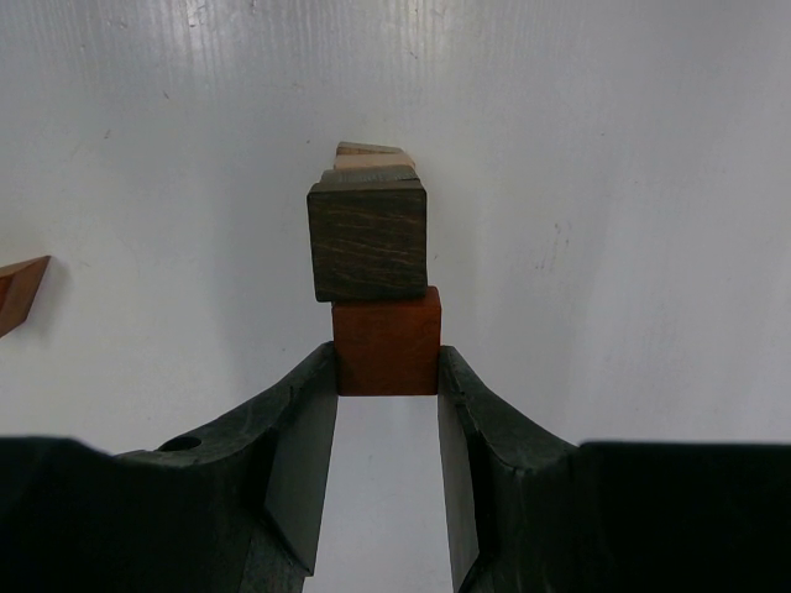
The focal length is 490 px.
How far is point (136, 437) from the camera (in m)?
0.28
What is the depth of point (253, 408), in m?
0.09
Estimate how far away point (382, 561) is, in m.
0.34
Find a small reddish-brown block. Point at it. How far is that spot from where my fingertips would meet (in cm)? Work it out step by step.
Where the fingertips would meet: at (387, 354), depth ≈ 14.9 cm
Small reddish-brown block: at (386, 339), depth ≈ 13.6 cm
Ahead = object depth − fingertip depth = 13.6 − 14.9 = -1.3 cm
Right of the fingertips ≈ 0.0 cm
Down from the fingertips ≈ -0.6 cm
Distance = √(ahead² + right² + down²) = √((-1.3)² + 0.0² + (-0.6)²) = 1.4 cm
